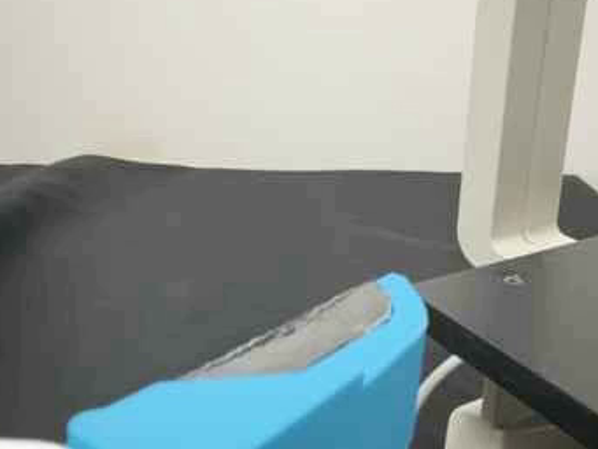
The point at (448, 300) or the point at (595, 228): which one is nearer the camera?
The point at (448, 300)
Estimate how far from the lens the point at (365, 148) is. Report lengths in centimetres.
109.1 centimeters
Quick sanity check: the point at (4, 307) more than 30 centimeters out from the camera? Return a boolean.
True
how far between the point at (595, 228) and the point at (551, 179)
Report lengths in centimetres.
59.8 centimeters
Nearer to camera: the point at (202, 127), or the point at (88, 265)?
The point at (88, 265)
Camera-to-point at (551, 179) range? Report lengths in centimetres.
33.6 centimeters
